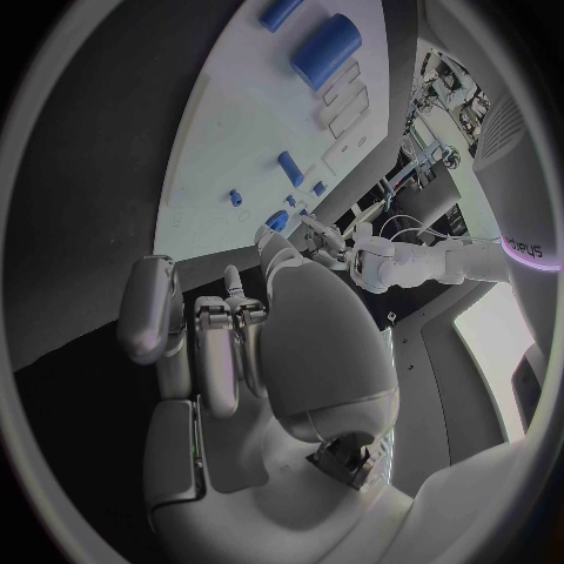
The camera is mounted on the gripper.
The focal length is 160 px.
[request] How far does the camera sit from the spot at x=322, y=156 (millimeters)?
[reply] approximately 238 mm
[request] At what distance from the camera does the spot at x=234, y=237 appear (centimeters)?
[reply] approximately 29.4 cm
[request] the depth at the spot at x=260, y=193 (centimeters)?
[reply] approximately 21.6 cm
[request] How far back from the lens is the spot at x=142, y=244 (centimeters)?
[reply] approximately 15.9 cm
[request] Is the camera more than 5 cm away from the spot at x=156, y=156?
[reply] yes
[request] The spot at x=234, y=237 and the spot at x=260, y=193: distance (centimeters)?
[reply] approximately 10.3 cm
